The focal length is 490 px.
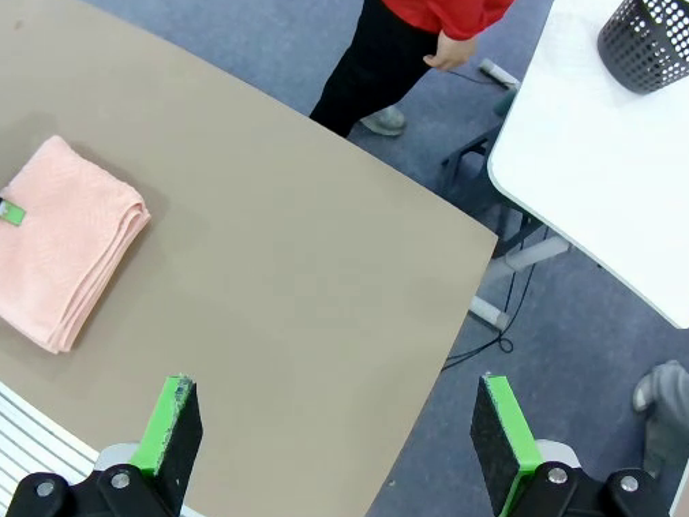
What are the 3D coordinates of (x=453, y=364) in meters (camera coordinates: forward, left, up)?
(1.670, -0.383, -0.369)

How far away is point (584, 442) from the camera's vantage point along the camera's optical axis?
5.607 feet

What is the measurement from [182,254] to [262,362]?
0.19 meters

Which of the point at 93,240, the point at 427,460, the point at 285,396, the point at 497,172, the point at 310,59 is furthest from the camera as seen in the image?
the point at 310,59

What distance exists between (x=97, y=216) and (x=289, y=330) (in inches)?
12.39

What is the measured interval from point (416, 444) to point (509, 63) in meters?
1.68

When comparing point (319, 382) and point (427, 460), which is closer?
point (319, 382)

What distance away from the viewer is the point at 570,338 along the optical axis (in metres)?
1.79

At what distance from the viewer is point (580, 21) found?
102.2cm

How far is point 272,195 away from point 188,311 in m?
0.21

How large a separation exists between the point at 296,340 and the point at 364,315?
0.11m

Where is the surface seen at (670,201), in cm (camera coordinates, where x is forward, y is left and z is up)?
(96.2, -75.3, 13.2)

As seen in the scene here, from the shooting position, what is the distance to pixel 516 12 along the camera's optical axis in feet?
7.12

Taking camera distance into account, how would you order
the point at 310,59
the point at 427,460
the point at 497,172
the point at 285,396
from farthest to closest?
the point at 310,59
the point at 427,460
the point at 497,172
the point at 285,396

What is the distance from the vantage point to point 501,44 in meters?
2.09

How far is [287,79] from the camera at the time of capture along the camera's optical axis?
1.76m

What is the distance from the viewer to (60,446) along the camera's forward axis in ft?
2.30

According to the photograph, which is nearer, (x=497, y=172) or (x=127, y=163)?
(x=127, y=163)

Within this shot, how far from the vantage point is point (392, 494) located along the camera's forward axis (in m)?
1.53

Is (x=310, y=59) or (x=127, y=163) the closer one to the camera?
(x=127, y=163)

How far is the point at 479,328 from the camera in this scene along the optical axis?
5.628ft

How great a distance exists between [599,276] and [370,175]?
1525mm

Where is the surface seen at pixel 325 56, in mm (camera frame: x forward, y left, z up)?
(1818, 68, 787)
